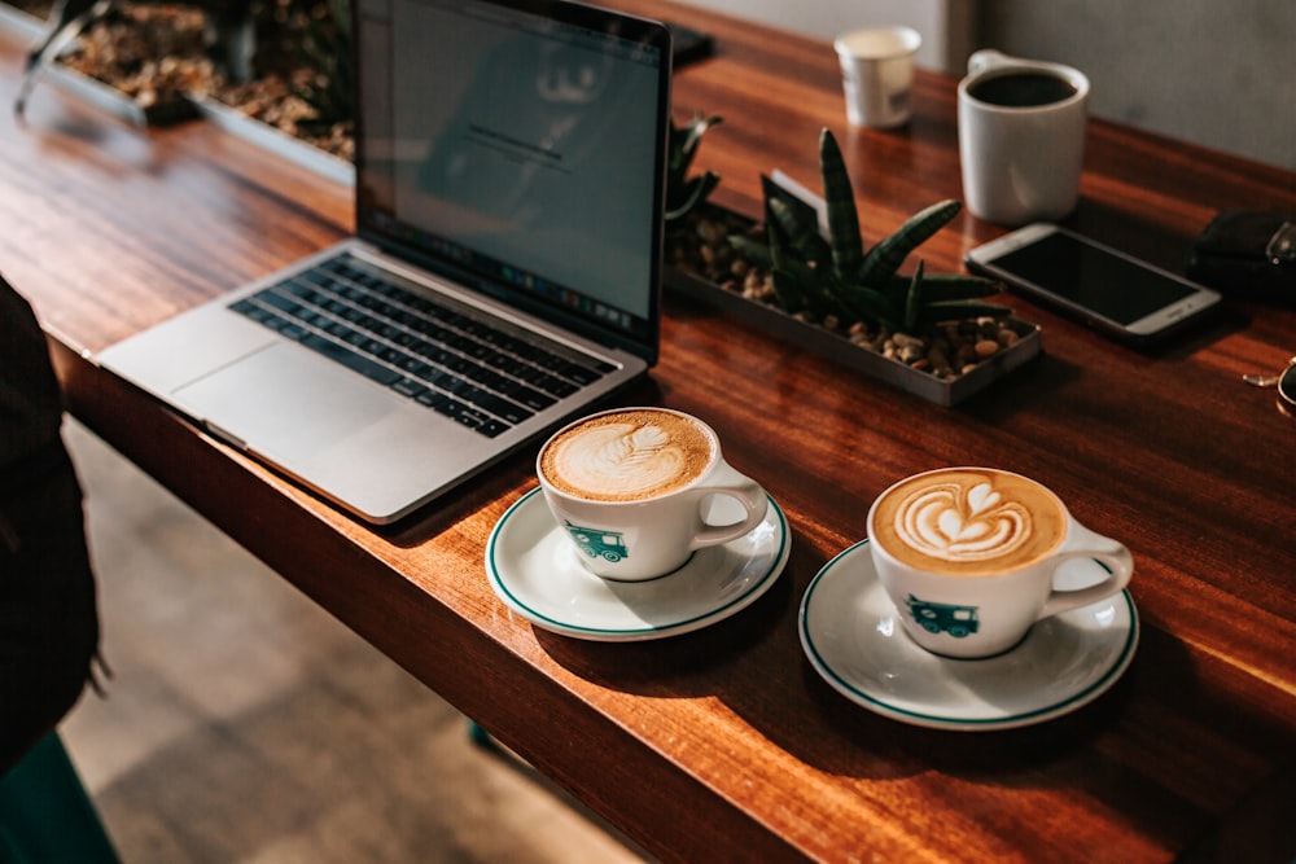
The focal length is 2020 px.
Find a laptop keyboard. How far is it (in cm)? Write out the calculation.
Position in the image: (419, 346)
Edges: (258, 292), (569, 395)
Size in pixels = sqrt((569 - 258)**2 + (395 - 292)**2) = 328 px
True size ~ 20.0 cm
Distance = focal length * true size / size in pixels = 2020 * 20.0 / 328 = 123.2 cm
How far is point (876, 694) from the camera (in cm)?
93.6
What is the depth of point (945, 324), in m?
1.193
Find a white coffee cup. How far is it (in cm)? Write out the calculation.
Position in the image: (985, 558)
Edges: (871, 545), (1133, 571)
Size in pixels = sqrt((1133 - 871)**2 + (571 - 545)**2) = 263 px
True size ~ 12.1 cm
Distance = focal length * true size / size in pixels = 2020 * 12.1 / 263 = 92.9 cm
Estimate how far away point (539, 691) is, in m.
1.000
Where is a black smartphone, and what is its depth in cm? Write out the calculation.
Position in the image: (1093, 283)
Edges: (973, 249), (1209, 311)
Size in pixels = sqrt((1209 - 973)**2 + (311 - 249)**2) = 244 px
True size ~ 14.9 cm
Distance = focal length * true size / size in pixels = 2020 * 14.9 / 244 = 123.4 cm
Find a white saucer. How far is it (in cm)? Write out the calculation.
Position in the image: (958, 685)
Edges: (802, 636), (1119, 675)
Size in pixels = sqrt((1119 - 802)**2 + (675 - 636)**2) = 319 px
True size ~ 14.9 cm
Distance = focal length * true size / size in pixels = 2020 * 14.9 / 319 = 94.4 cm
